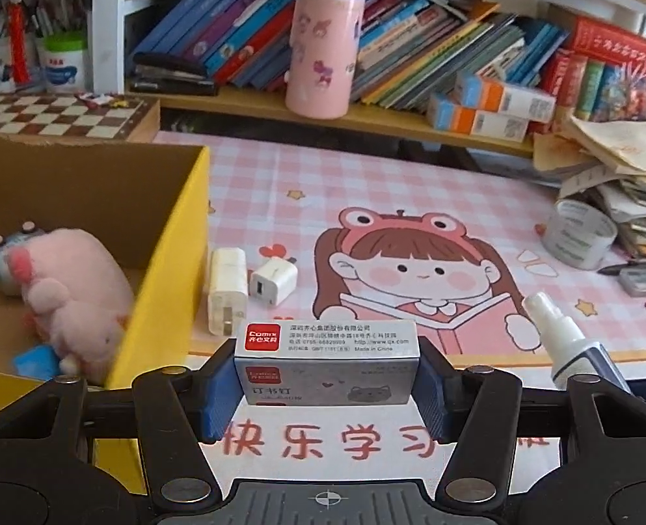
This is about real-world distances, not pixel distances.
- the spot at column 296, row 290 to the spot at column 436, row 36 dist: 45.1 cm
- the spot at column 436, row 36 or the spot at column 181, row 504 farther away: the spot at column 436, row 36
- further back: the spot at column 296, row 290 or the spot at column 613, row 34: the spot at column 613, row 34
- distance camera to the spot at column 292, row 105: 61.6 cm
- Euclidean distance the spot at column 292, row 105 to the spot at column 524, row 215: 33.3 cm
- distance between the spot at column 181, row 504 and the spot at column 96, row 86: 65.0 cm
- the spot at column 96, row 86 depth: 57.6 cm
